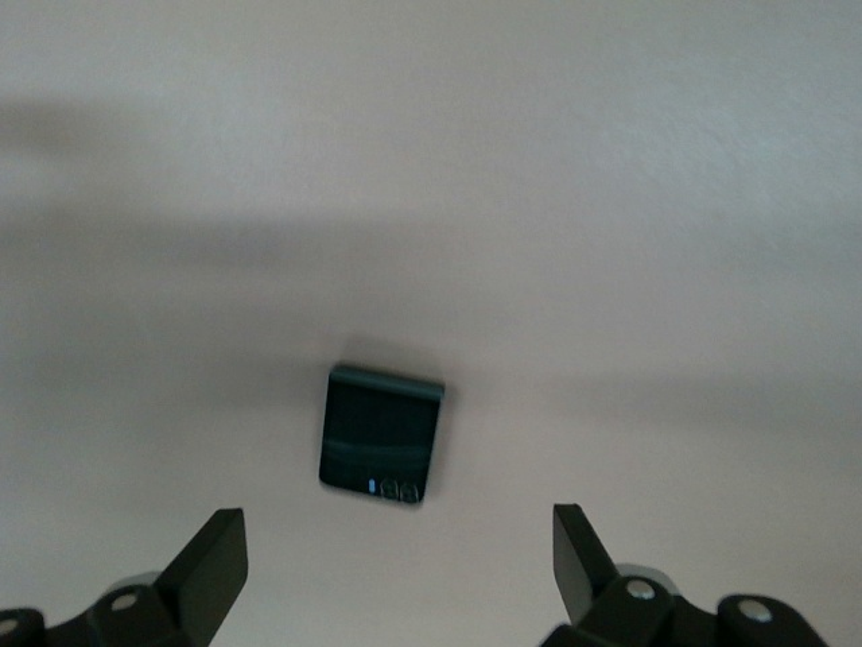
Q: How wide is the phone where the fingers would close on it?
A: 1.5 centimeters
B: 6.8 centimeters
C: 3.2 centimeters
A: B
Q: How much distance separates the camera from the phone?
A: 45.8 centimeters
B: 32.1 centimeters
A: B
